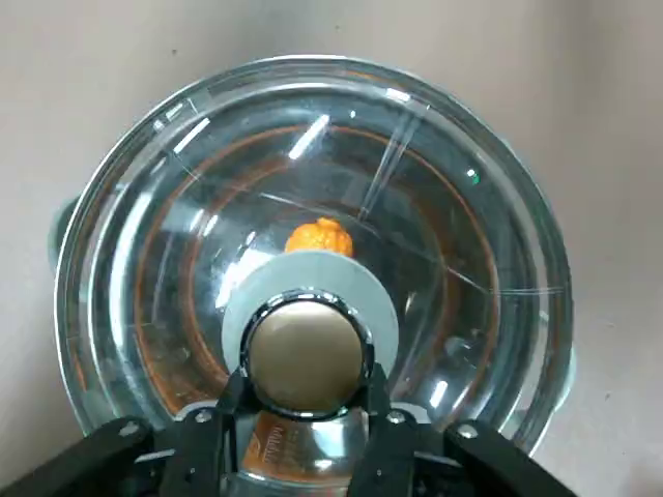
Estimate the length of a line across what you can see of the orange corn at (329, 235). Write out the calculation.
True size: about 3.4 cm
Opposite edges: (291, 233), (350, 237)
Size in pixels = sqrt((350 - 291)^2 + (237 - 233)^2) = 59 px
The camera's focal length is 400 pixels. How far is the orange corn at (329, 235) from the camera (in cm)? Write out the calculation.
Distance = focal length * true size / size in pixels = 400 * 3.4 / 59 = 23.1 cm
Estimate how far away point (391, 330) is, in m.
0.155
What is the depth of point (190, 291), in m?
0.218
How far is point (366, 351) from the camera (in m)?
0.134
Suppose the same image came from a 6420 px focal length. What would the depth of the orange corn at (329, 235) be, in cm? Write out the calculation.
Distance = focal length * true size / size in pixels = 6420 * 3.4 / 59 = 370.0 cm
